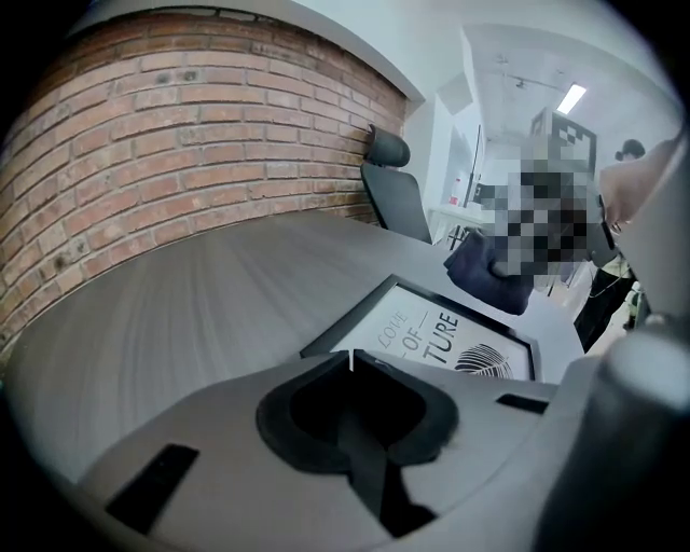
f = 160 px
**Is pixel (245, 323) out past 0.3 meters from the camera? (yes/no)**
no

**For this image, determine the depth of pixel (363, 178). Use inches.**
21.7 inches.

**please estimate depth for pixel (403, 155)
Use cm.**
70.9 centimeters from the camera.

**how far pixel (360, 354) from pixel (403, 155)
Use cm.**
Roughly 93.8 centimeters in a straight line.

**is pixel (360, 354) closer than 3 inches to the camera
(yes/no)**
no

